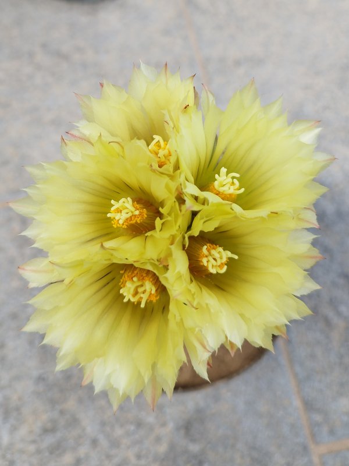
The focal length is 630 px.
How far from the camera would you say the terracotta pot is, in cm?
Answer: 40.1
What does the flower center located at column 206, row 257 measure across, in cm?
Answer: 1.7
